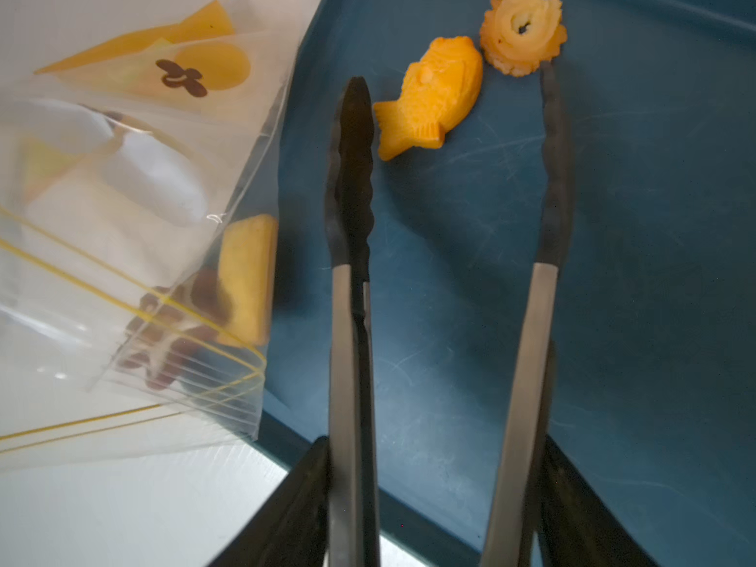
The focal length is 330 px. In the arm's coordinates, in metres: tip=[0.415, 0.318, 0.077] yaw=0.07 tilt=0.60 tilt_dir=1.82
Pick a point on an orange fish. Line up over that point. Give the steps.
Orange fish: at (430, 95)
Spot straight below the gripper: (443, 402)
Offset right in the image: about -0.005 m
Offset up in the image: about 0.131 m
Image right, in the arm's axes = (cos(yaw), sin(yaw)) = (cos(0.07), sin(0.07)) = (0.998, 0.070)
Image up, in the arm's axes = (-sin(yaw), cos(yaw)) = (-0.070, 0.998)
Move = offset right * image right + offset up * image up = -0.005 * (0.998, 0.070) + 0.131 * (-0.070, 0.998) = (-0.014, 0.130) m
New position = tip + move = (0.415, 0.318) + (-0.014, 0.130) = (0.401, 0.448) m
Length of the move = sqrt((-0.014)^2 + 0.130^2) = 0.131 m
Lined up already (within 0.02 m)? 0.131 >= 0.02, so no
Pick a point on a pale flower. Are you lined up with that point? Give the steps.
Pale flower: at (522, 30)
Spot straight below the gripper: (443, 402)
Offset right in the image: about 0.039 m
Offset up in the image: about 0.165 m
Image right, in the arm's axes = (cos(yaw), sin(yaw)) = (cos(0.07), sin(0.07)) = (0.998, 0.070)
Image up, in the arm's axes = (-sin(yaw), cos(yaw)) = (-0.070, 0.998)
Move = offset right * image right + offset up * image up = 0.039 * (0.998, 0.070) + 0.165 * (-0.070, 0.998) = (0.027, 0.167) m
New position = tip + move = (0.415, 0.318) + (0.027, 0.167) = (0.442, 0.485) m
Length of the move = sqrt(0.027^2 + 0.167^2) = 0.169 m
Lined up (within 0.02 m)? 0.169 >= 0.02, so no
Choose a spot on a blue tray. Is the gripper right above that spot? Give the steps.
Blue tray: at (712, 234)
Spot straight below the gripper: (443, 402)
Offset right in the image: about 0.118 m
Offset up in the image: about 0.071 m
Image right, in the arm's axes = (cos(yaw), sin(yaw)) = (cos(0.07), sin(0.07)) = (0.998, 0.070)
Image up, in the arm's axes = (-sin(yaw), cos(yaw)) = (-0.070, 0.998)
Move = offset right * image right + offset up * image up = 0.118 * (0.998, 0.070) + 0.071 * (-0.070, 0.998) = (0.113, 0.079) m
New position = tip + move = (0.415, 0.318) + (0.113, 0.079) = (0.528, 0.397) m
Length of the move = sqrt(0.113^2 + 0.079^2) = 0.138 m
Lined up (within 0.02 m)? 0.138 >= 0.02, so no
